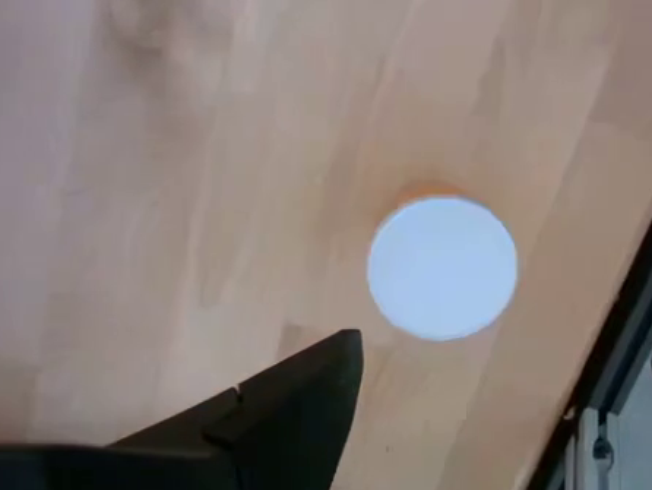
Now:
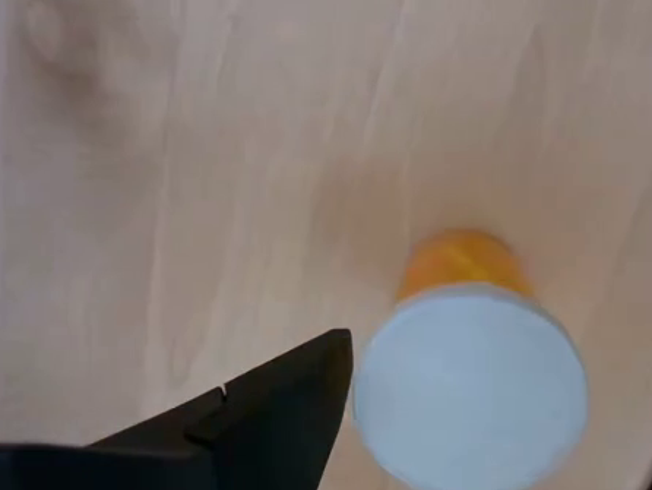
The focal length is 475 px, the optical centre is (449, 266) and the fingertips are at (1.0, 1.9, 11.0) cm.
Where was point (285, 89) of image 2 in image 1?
[313, 74]
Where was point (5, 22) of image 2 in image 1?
[92, 9]
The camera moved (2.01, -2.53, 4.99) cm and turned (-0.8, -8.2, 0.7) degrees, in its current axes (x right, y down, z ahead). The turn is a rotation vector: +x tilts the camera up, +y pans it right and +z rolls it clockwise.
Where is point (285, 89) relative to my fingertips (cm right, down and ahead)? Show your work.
In image 1: (313, 74)
Lens distortion: small
Without the rotation = (313, 74) rotated by (0.8, 8.2, -0.7) degrees = (381, 73)
Disparity in x = 381 - 285 = 96 px
Pixels from centre = 381 - 449 = -68 px
Depth = (focal length * move right - pixels from centre * move ahead) / disparity = (475 * 2.01 - (-68) * 4.99) / 96 = (954.75 - (-339.32)) / 96 = 1294.07 / 96 = 13.5 cm
Right of the camera = (x - centre x) * depth / focal length = (285 - 449) * 13.5 / 475 = -4.7 cm
Down from the camera = (y - centre y) * depth / focal length = (89 - 266) * 13.5 / 475 = -5.0 cm
From the fingertips = (right, down, depth) - fingertips = (-4.7, -5.0, 13.5) - (1.0, 1.9, 11.0) = (-5.7, -6.9, 2.5) cm
If I closed now, would that point be between the fingertips? no
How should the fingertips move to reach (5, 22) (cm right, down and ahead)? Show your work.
In image 1: (92, 9)
Lens distortion: small
Without the rotation = (92, 9) rotated by (0.8, 8.2, -0.7) degrees = (184, 27)
Disparity in x = 184 - 5 = 179 px
Pixels from centre = 184 - 449 = -265 px
Depth = (focal length * move right - pixels from centre * move ahead) / disparity = (475 * 2.01 - (-265) * 4.99) / 179 = (954.75 - (-1322.35)) / 179 = 2277.1 / 179 = 12.7 cm
Right of the camera = (x - centre x) * depth / focal length = (5 - 449) * 12.7 / 475 = -11.9 cm
Down from the camera = (y - centre y) * depth / focal length = (22 - 266) * 12.7 / 475 = -6.5 cm
From the fingertips = (right, down, depth) - fingertips = (-11.9, -6.5, 12.7) - (1.0, 1.9, 11.0) = (-12.9, -8.4, 1.7) cm
If I closed now, would that point be between the fingertips? no
